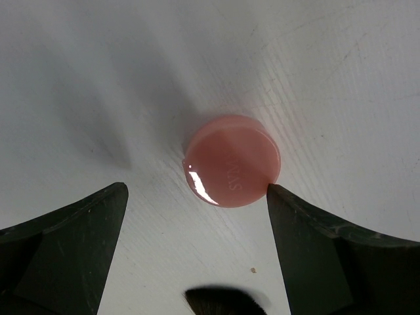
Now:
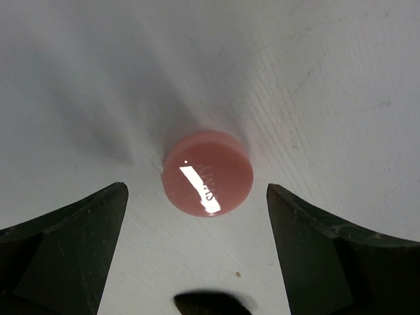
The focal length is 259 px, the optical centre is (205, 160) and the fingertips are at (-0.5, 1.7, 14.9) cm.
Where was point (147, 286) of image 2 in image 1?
[159, 279]
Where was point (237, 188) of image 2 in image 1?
[264, 177]
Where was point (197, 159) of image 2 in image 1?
[219, 146]
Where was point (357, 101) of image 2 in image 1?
[394, 88]
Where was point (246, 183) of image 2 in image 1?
[274, 171]
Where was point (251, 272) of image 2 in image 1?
[267, 268]
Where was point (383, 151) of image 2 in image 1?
[416, 144]
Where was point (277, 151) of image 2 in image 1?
[305, 141]
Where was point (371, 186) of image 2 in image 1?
[399, 182]
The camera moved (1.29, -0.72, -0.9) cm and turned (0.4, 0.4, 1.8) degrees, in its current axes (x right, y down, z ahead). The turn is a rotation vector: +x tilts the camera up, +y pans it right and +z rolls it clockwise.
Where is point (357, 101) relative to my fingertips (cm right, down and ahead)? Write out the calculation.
Same point in image 1: (394, 88)
Lens distortion: small
With the camera's turn undone = (394, 88) rotated by (-0.4, -0.4, -1.8) degrees = (389, 84)
Shift in x = 389 - 357 = 32 px
Pixels from centre = 389 - 205 = 184 px
Depth = (focal length * move right - pixels from centre * move ahead) / shift = (259 * 1.29 - 184 * (-0.9)) / 32 = (334.11 - (-165.6)) / 32 = 499.71 / 32 = 15.6 cm
Right of the camera: about 9.3 cm
Down from the camera: about -3.6 cm
From the fingertips = (right, down, depth) - fingertips = (9.3, -3.6, 15.6) - (-0.5, 1.7, 14.9) = (9.8, -5.3, 0.7) cm
Between the fingers? no
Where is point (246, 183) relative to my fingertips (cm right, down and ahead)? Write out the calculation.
Same point in image 1: (274, 171)
Lens distortion: small
With the camera's turn undone = (274, 171) rotated by (-0.4, -0.4, -1.8) degrees = (272, 171)
Shift in x = 272 - 246 = 26 px
Pixels from centre = 272 - 205 = 67 px
Depth = (focal length * move right - pixels from centre * move ahead) / shift = (259 * 1.29 - 67 * (-0.9)) / 26 = (334.11 - (-60.3)) / 26 = 394.41 / 26 = 15.2 cm
Right of the camera = (x - centre x) * depth / focal length = (246 - 205) * 15.2 / 259 = 2.4 cm
Down from the camera = (y - centre y) * depth / focal length = (183 - 160) * 15.2 / 259 = 1.3 cm
From the fingertips = (right, down, depth) - fingertips = (2.4, 1.3, 15.2) - (-0.5, 1.7, 14.9) = (2.9, -0.4, 0.3) cm
Between the fingers? maybe
